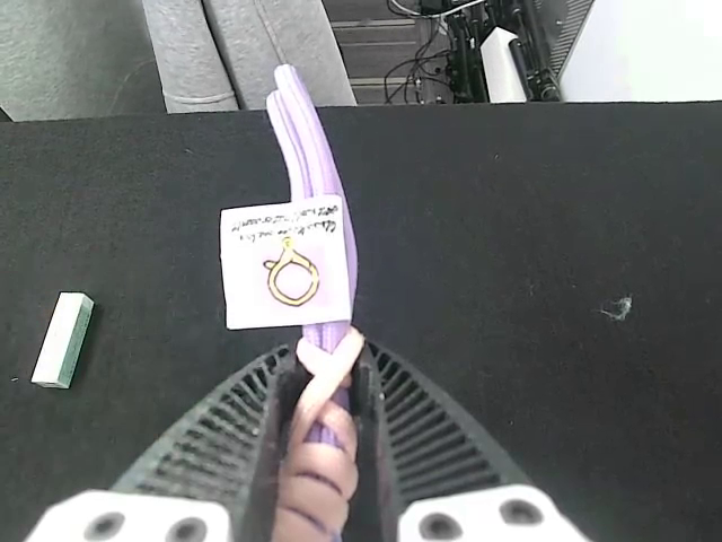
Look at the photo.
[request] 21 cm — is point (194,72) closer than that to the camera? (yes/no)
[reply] No
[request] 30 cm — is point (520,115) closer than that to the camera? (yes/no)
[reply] No
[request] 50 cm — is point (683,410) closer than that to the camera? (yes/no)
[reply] Yes
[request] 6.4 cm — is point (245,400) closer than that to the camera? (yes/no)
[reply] No
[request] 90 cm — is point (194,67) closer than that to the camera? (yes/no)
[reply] Yes
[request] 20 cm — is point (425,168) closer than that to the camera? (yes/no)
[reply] No
